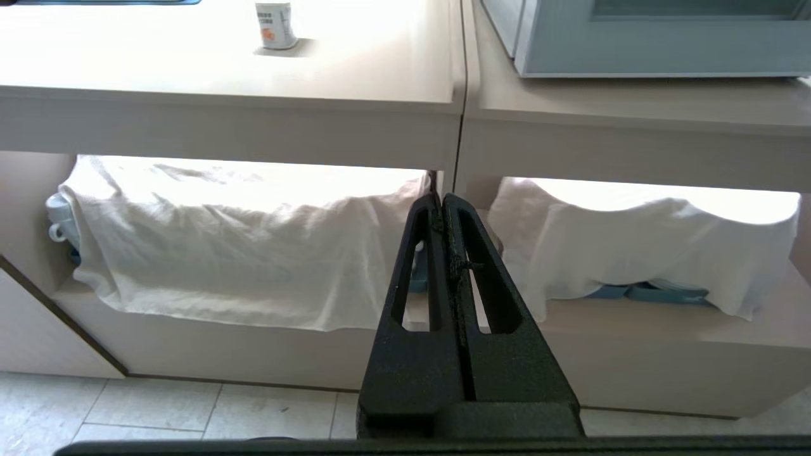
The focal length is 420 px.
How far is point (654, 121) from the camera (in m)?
0.469
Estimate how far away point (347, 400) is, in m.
1.133
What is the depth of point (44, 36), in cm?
59.2
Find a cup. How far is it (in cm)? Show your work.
Location: (274, 23)
Opposite edges: (260, 28), (290, 22)
Size in pixels = sqrt((290 - 260)^2 + (28 - 22)^2) = 31 px
Actual size ≈ 4.1 cm
Distance from the camera = focal length * actual size / size in pixels = 420 * 4.1 / 31 = 55.5 cm
